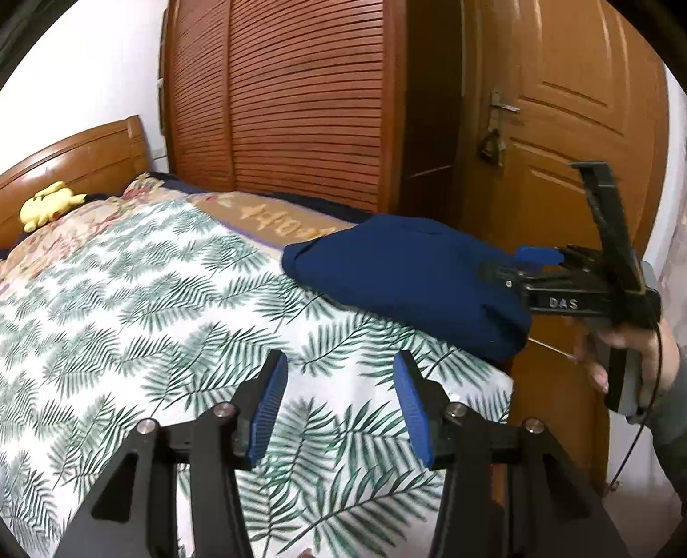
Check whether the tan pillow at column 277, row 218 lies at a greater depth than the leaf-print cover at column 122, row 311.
yes

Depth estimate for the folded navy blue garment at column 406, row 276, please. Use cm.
33.3 cm

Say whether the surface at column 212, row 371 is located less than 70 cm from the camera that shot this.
yes

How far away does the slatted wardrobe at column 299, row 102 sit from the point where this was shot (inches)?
26.0 in

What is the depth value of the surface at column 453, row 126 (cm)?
81.1 cm

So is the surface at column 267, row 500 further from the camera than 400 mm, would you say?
no

